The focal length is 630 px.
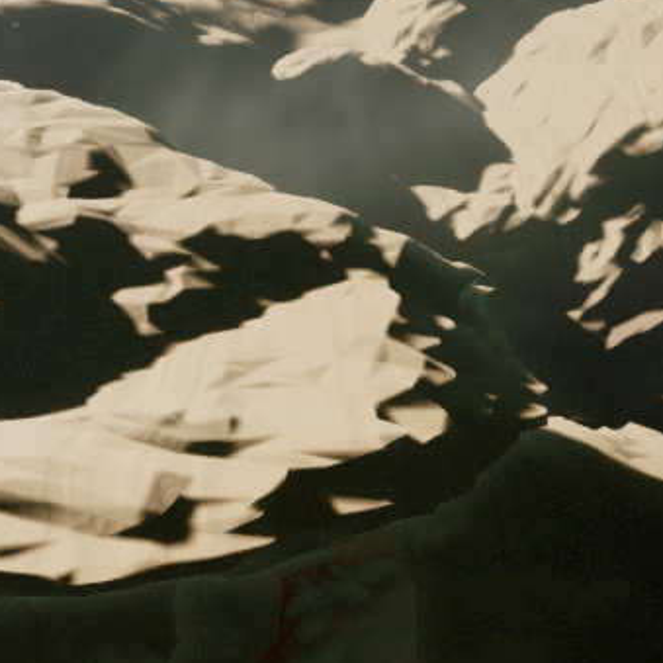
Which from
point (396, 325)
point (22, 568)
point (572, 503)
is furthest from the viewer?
point (572, 503)

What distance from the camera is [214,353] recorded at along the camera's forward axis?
14.9 meters

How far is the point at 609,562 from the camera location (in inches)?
821

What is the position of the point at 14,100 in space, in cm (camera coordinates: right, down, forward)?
(-1023, -742, 2269)

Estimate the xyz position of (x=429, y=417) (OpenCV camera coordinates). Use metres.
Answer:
(2.04, 1.79, 12.52)

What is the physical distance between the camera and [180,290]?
16289 mm

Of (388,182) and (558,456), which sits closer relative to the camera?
(558,456)

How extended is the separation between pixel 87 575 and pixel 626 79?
5896 cm

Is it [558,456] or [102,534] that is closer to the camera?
[102,534]

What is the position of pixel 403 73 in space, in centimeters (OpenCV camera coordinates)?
(771, -2564, 6549)

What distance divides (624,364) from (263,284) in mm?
45262

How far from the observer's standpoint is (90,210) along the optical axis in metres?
17.9

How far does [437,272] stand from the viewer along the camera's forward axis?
17795mm

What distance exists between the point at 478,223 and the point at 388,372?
45.6 meters

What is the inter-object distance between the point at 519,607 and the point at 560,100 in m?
51.3

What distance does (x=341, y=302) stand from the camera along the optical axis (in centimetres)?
1578

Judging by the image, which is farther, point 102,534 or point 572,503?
point 572,503

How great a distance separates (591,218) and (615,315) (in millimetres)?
9020

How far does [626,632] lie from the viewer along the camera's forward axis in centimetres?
1917

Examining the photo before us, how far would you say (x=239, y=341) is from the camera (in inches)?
597

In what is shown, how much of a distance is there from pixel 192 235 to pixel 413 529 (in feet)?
49.7

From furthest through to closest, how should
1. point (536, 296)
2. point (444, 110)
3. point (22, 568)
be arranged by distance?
1. point (444, 110)
2. point (536, 296)
3. point (22, 568)

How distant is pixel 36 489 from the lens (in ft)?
37.9
